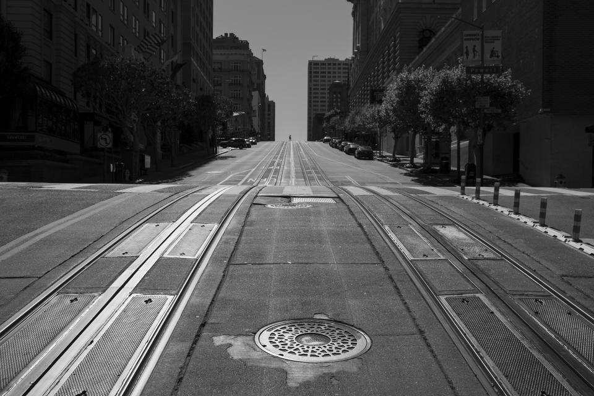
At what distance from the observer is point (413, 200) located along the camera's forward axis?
17.9 m

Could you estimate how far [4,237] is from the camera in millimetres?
11898

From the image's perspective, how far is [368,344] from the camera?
22.6 ft

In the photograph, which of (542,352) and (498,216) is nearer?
(542,352)

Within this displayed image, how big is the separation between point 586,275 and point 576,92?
2722 cm

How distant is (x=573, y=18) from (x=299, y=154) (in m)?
44.4

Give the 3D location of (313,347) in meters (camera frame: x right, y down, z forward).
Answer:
(0.19, 1.75, 6.72)

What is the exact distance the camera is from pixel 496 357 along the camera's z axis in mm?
6484

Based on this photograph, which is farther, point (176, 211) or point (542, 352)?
point (176, 211)

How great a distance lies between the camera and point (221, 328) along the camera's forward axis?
729 cm

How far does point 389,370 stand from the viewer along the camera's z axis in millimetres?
6188

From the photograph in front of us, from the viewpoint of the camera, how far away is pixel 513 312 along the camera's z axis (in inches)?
314

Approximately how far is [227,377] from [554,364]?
11.9 ft

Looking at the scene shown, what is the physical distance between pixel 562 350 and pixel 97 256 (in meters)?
7.68

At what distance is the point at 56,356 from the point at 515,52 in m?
37.8

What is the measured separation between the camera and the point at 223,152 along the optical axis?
78812 mm

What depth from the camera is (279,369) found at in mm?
6184

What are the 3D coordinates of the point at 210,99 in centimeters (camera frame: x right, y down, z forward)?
(-1001, -1137, 6662)

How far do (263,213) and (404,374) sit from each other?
30.4 ft

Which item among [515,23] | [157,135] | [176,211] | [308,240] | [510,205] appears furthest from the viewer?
[157,135]

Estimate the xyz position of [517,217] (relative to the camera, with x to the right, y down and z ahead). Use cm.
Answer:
(571, 50, 1489)

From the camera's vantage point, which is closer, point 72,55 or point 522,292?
point 522,292

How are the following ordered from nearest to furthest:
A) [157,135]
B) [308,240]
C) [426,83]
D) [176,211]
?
1. [308,240]
2. [176,211]
3. [426,83]
4. [157,135]
